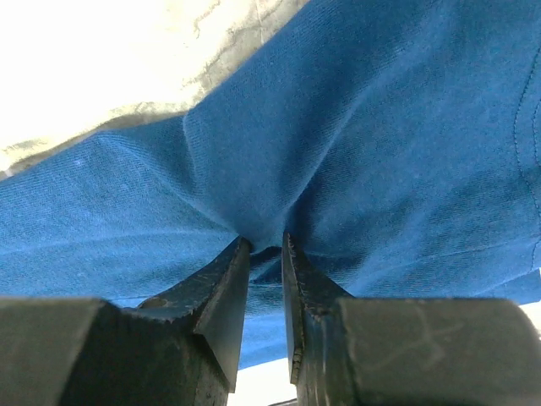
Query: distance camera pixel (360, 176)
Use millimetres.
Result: It's 134 mm away.
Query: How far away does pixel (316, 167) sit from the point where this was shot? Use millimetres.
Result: I'd say 129 mm.
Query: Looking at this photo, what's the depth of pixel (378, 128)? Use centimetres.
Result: I'd estimate 12.4 cm.
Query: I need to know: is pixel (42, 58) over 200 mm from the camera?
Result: No
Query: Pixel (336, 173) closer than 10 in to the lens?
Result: Yes
